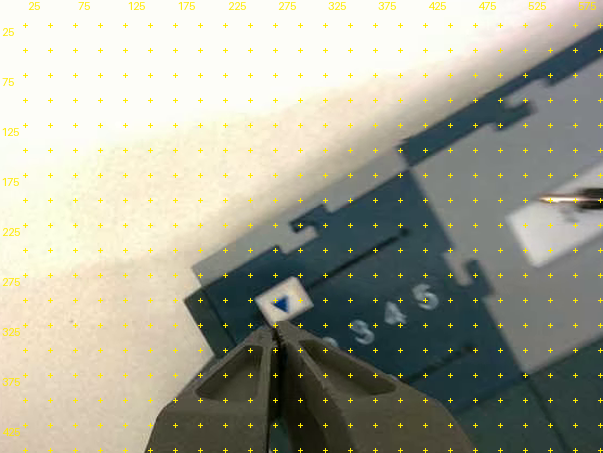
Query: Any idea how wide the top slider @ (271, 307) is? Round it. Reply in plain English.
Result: Approximately 2 centimetres.
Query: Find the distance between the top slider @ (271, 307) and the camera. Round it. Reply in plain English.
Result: The top slider @ (271, 307) sits about 20 centimetres away.
